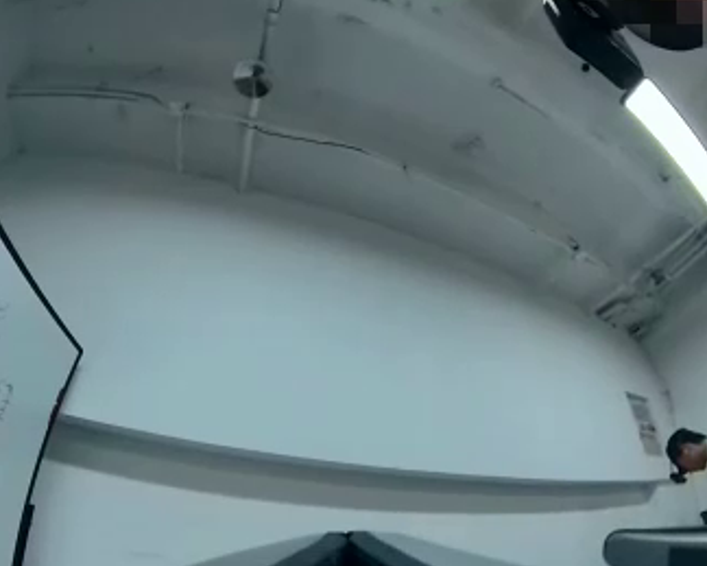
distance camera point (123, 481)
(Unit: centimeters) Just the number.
87

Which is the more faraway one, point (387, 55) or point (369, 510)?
point (387, 55)

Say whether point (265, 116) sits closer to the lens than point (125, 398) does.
No.

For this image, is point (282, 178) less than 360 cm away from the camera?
Yes.

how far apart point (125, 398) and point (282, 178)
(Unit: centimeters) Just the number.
152

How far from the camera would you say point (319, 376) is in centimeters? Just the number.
129

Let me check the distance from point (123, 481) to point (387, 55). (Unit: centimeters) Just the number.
234

